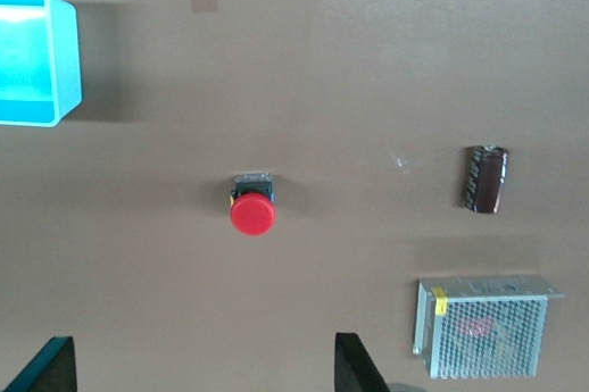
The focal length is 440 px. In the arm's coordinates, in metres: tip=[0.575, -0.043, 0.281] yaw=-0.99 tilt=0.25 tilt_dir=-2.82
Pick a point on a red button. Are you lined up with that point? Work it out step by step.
Red button: pixel (252, 210)
Spot straight below the gripper: (243, 147)
Gap right in the image ≈ 0.011 m
Gap up in the image ≈ -0.037 m
Image right, in the arm's axes = (cos(yaw), sin(yaw)) = (cos(-0.99), sin(-0.99)) = (0.549, -0.836)
Image up, in the arm's axes = (-sin(yaw), cos(yaw)) = (0.836, 0.549)
Move = gap right * image right + gap up * image up = 0.011 * (0.549, -0.836) + (-0.037) * (0.836, 0.549) = (-0.025, -0.030) m
New position = tip + move = (0.575, -0.043) + (-0.025, -0.030) = (0.550, -0.073) m
Length of the move = sqrt((-0.025)^2 + (-0.030)^2) = 0.039 m
Lined up (within 0.02 m)? 0.039 >= 0.02, so no
